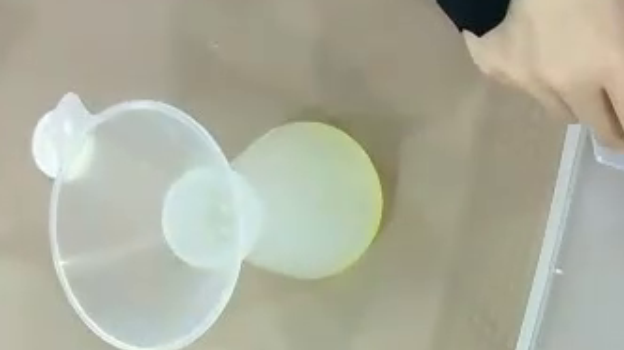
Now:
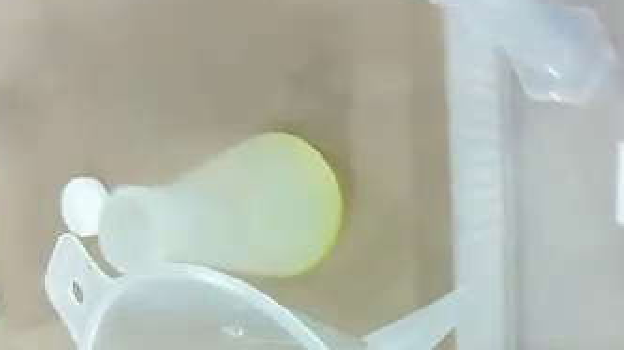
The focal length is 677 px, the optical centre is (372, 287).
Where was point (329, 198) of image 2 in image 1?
[373, 211]
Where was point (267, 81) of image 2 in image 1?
[324, 66]
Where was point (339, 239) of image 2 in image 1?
[365, 253]
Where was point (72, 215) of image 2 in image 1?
[43, 151]
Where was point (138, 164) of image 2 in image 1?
hidden
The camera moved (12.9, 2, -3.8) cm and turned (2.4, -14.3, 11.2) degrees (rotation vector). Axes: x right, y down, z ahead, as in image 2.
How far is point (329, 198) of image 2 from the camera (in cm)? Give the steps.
Match in image 1: (373, 211)
Lens distortion: small
Without the rotation = (373, 211) rotated by (-2.4, 14.3, -11.2) degrees = (532, 222)
Shift in x = 532 − 329 = 203 px
Pixels from centre = 532 − 372 = 160 px
Depth = (focal length × move right − pixels from centre × move ahead) ÷ shift = (677 × 12.9 − 160 × (-3.8)) ÷ 203 = (8733.3 − (-608)) ÷ 203 = 9341.3 ÷ 203 = 46.0 cm
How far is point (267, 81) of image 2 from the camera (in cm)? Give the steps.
Match in image 1: (324, 66)
Lens distortion: too large to triangulate
Depth ≈ 48.1 cm
